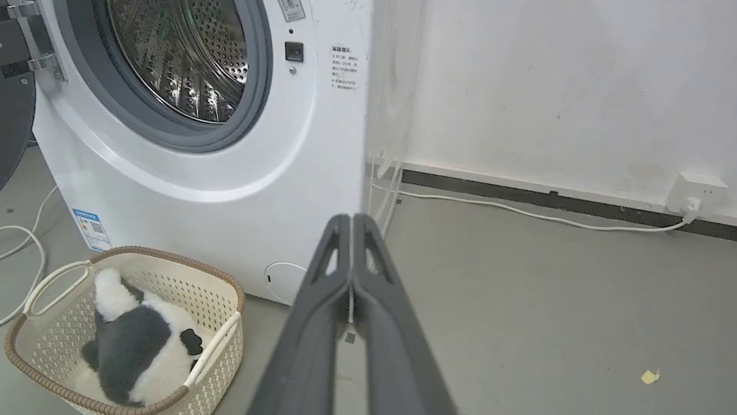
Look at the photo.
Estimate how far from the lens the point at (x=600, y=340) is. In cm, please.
72
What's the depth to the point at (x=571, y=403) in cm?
62
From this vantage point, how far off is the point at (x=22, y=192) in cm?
99
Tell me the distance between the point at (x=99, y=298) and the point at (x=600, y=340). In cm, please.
87
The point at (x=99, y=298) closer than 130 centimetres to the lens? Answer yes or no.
Yes
